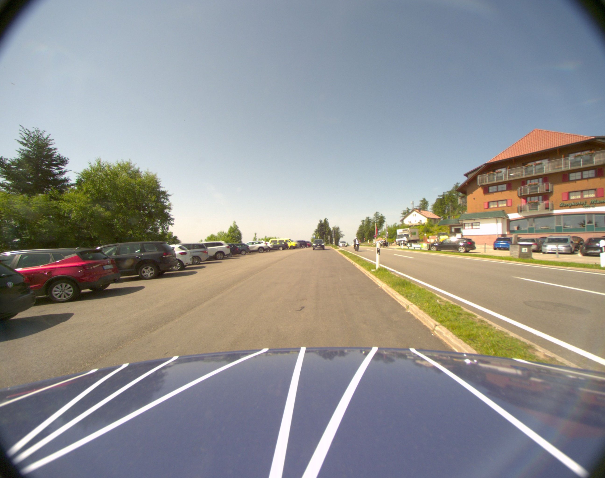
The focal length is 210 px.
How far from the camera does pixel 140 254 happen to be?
30.6 ft

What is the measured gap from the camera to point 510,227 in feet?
124

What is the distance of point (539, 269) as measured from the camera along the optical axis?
33.3 ft

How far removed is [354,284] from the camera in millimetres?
7613

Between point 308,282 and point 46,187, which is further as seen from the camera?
point 46,187

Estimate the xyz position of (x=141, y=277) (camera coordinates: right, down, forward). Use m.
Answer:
(-7.03, 1.55, 9.20)

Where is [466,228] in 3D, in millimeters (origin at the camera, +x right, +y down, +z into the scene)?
(31931, -2590, 41558)

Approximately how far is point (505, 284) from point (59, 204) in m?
22.4

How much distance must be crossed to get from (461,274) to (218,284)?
10.0 metres

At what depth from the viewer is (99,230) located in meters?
14.1

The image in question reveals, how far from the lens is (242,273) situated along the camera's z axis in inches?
416

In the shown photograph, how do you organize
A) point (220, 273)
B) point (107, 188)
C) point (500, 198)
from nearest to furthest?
1. point (220, 273)
2. point (107, 188)
3. point (500, 198)

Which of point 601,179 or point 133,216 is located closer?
point 133,216

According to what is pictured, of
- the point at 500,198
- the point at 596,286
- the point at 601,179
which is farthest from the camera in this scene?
the point at 500,198

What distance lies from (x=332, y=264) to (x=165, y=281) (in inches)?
356

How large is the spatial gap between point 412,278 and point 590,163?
4381 cm

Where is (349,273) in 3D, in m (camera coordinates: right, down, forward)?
(2.13, 1.50, 9.99)

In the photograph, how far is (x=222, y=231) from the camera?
3506cm

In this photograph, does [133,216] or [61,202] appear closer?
[61,202]

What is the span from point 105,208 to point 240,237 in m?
19.9

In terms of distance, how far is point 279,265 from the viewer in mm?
13114

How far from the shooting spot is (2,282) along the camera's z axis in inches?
160

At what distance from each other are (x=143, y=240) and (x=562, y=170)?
55095 mm
